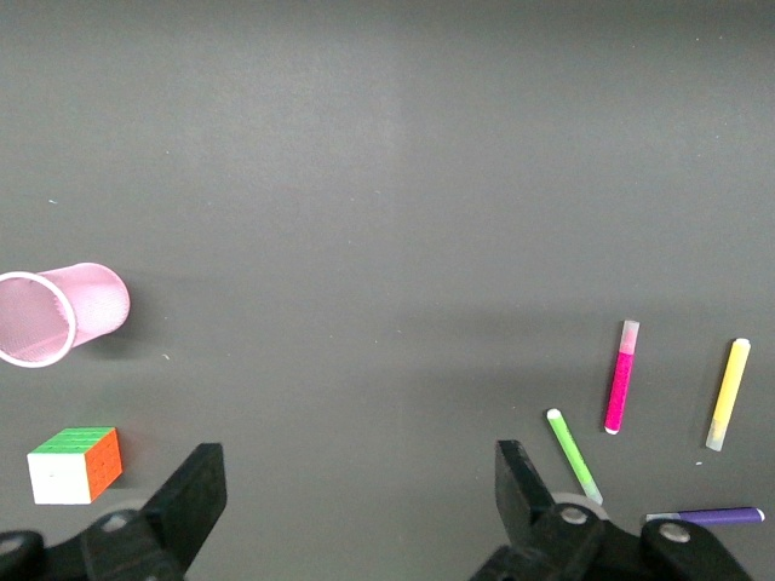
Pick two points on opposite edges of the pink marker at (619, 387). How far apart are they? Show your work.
Physical size ≈ 13.4 cm
Edges: (611, 433), (633, 321)
Size in the image = √((633 − 611)² + (433 − 321)²) = 114 px
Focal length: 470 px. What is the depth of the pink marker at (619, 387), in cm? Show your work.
Depth = focal length × physical size ÷ size in the image = 470 × 13.4 ÷ 114 = 55.2 cm
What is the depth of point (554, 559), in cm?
8.7
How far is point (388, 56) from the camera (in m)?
0.46
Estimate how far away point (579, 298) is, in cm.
51.0
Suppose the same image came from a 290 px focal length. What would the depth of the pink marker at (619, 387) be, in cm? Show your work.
Depth = focal length × physical size ÷ size in the image = 290 × 13.4 ÷ 114 = 34.1 cm
